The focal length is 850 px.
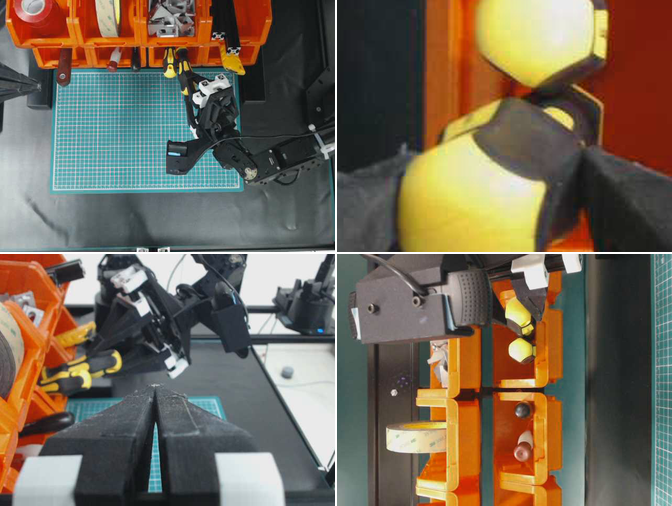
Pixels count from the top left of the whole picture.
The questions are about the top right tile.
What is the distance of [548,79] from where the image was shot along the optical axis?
0.173m

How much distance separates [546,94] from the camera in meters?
0.193

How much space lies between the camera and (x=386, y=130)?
1.386ft

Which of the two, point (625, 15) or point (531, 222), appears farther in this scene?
point (625, 15)

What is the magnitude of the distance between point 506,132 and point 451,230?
0.021 meters

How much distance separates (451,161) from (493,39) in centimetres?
3.3

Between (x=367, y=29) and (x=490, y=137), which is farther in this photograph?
(x=367, y=29)

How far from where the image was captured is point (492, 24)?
170 mm

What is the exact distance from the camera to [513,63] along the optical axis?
0.171 meters

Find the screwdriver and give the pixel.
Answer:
(483, 208)

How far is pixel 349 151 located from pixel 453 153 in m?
0.260

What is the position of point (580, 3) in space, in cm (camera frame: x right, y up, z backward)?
(1.5, 2.4, -17.0)

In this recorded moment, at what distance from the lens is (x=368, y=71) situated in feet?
1.336

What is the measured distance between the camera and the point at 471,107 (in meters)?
0.210

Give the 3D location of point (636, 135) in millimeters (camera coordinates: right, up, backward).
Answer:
(54, -4, -348)

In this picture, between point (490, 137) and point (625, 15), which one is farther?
point (625, 15)

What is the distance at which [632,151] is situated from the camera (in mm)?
350

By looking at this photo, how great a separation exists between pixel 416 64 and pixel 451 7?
23.2 cm
